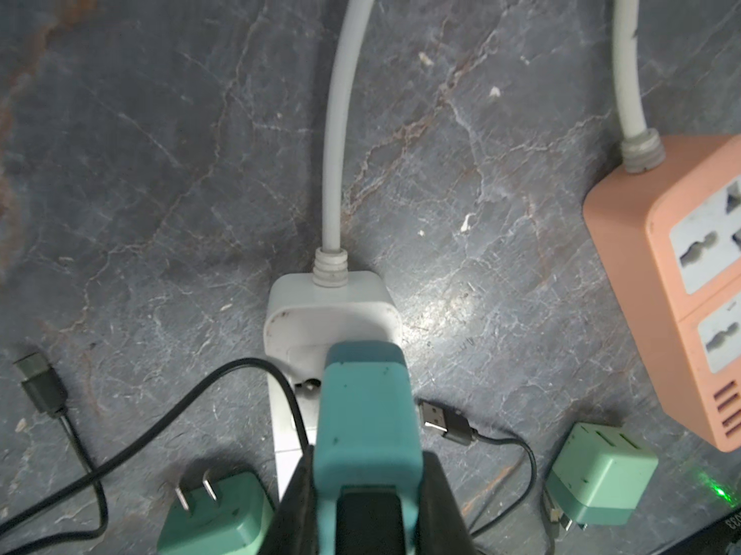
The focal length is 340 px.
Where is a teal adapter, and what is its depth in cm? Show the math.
Pixel: (601, 473)
Opposite edges: (575, 522), (623, 430)
Apparent size = √((623 − 575)² + (522 − 430)²) = 104 px
Real size ≈ 5.5 cm
Depth = focal length × real size / apparent size = 340 × 5.5 / 104 = 18.0 cm
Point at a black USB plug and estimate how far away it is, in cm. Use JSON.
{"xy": [42, 385], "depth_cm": 13.3}
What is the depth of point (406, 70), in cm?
12.0
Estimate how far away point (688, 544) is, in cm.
26.0
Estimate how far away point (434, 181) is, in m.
0.135
